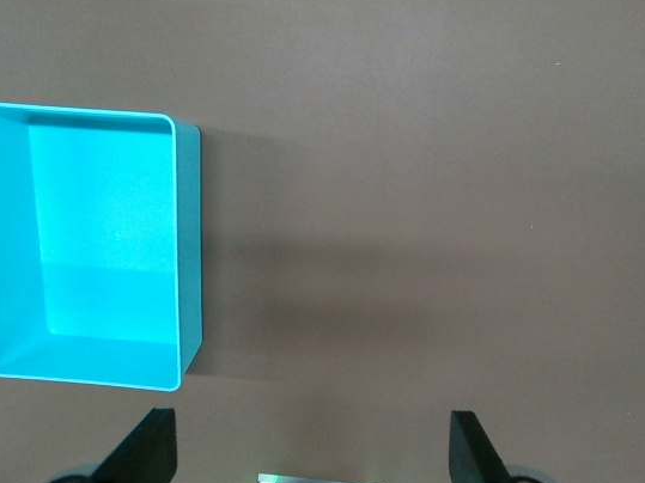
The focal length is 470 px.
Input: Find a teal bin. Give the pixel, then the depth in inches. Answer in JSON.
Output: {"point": [190, 254], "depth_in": 22.3}
